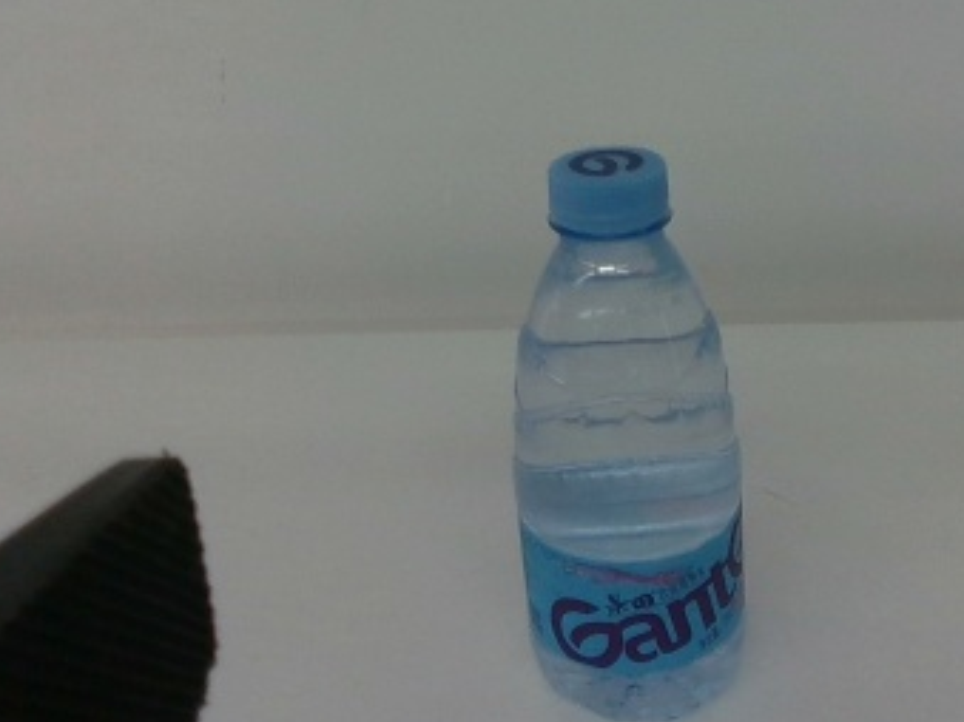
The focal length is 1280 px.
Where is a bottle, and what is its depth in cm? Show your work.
Position in the image: (627, 442)
Edge pixels: (516, 438), (732, 429)
Size in pixels = √((732 − 516)² + (438 − 429)²) = 216 px
Real size ≈ 5.8 cm
Depth = focal length × real size / size in pixels = 1280 × 5.8 / 216 = 34.4 cm
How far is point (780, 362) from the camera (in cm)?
56.5
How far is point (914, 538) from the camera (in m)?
0.453
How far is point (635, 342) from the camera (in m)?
0.326
